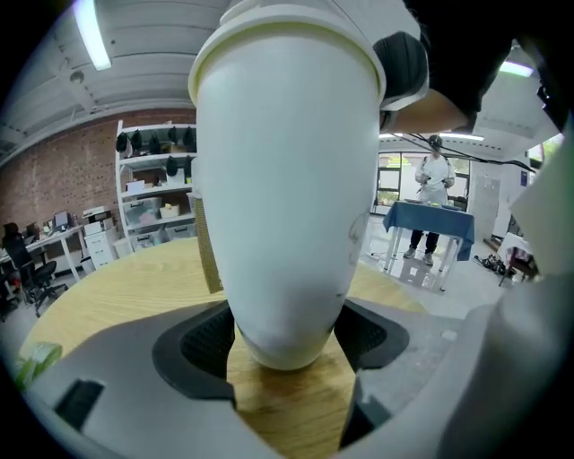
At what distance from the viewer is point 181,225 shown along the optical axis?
162.7cm

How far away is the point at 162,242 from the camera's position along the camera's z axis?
150.0 cm

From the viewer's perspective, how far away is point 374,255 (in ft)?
5.685

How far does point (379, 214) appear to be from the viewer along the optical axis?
16.299 ft

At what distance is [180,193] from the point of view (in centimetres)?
185.8

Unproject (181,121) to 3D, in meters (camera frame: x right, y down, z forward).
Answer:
(-1.838, -1.930, 1.632)

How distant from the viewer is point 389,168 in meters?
4.475

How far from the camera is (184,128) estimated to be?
4.293ft

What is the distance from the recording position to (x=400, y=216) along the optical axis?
1152 mm

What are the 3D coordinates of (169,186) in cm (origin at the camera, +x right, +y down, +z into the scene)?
(-155.4, -60.1, 142.3)

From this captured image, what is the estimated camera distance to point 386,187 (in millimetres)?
4778
